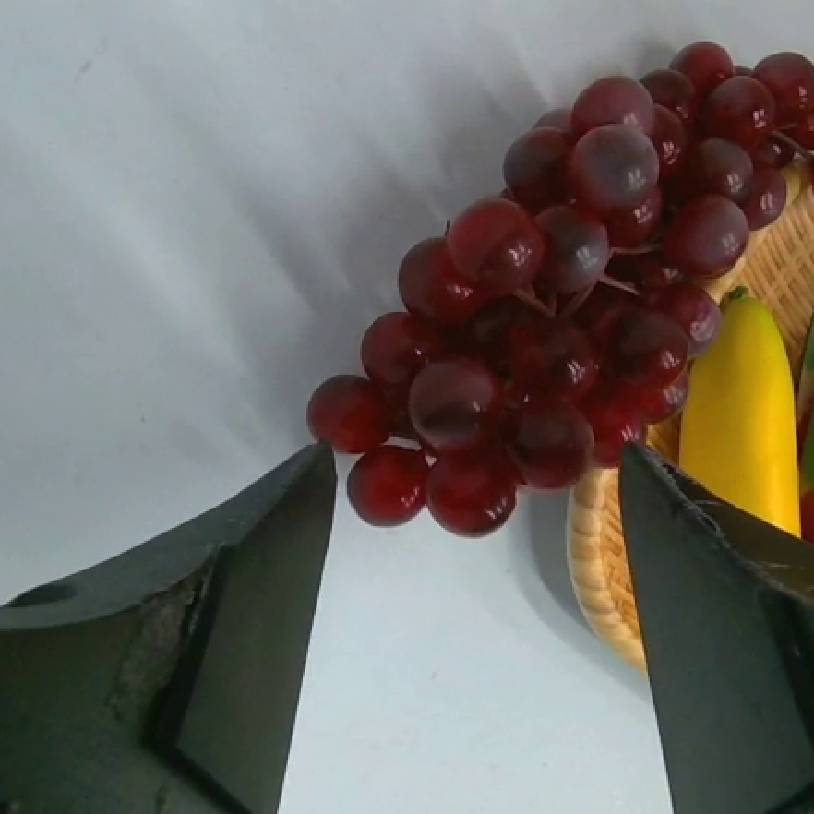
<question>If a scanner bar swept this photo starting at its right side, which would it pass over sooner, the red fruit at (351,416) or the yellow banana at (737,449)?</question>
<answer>the yellow banana</answer>
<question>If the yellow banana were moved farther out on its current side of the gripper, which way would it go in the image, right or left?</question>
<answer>right</answer>
